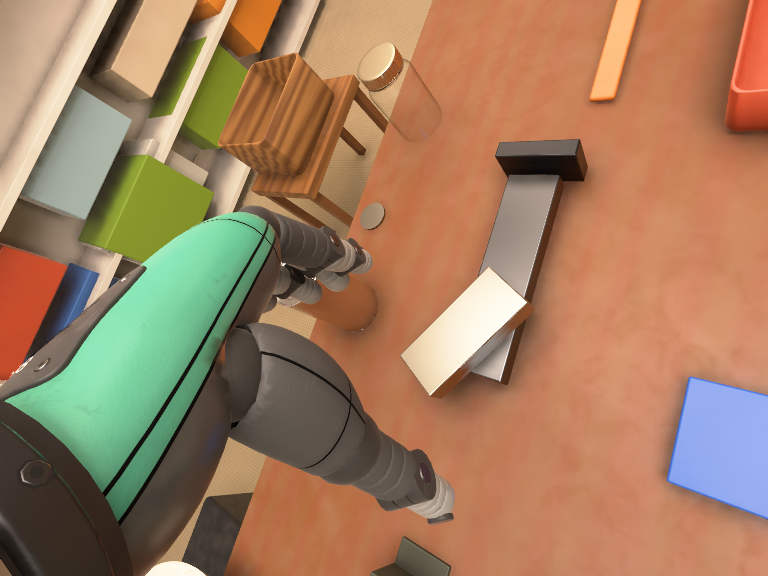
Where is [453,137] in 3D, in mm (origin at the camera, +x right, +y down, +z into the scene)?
(100, -216, 603)

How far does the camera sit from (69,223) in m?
1.929

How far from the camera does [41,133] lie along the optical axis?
1551 millimetres

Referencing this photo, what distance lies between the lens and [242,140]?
1.433 metres

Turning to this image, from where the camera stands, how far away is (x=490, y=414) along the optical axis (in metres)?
0.453

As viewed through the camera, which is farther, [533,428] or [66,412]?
[533,428]

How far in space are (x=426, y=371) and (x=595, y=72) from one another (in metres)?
0.417

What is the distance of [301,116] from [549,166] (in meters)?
1.032

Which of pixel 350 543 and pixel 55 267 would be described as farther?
pixel 55 267

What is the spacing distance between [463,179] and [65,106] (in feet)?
5.939

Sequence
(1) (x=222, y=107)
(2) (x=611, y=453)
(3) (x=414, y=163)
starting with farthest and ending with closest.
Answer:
(1) (x=222, y=107) → (3) (x=414, y=163) → (2) (x=611, y=453)

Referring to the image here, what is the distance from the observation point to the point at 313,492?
0.542 meters

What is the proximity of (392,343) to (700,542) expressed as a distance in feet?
1.140

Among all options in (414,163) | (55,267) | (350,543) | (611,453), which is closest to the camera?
(611,453)

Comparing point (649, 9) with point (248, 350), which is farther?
point (649, 9)

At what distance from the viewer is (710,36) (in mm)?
454

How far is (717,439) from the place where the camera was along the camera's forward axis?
336mm

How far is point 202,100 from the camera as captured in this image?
80.65 inches

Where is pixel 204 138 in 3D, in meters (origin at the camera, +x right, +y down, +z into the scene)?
(-0.893, -0.744, 2.092)

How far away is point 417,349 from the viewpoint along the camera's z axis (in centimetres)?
46.2

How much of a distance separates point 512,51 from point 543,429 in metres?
0.507

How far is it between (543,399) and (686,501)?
0.135 meters

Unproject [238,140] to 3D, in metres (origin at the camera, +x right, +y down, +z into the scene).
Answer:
(-0.492, -0.498, 1.421)
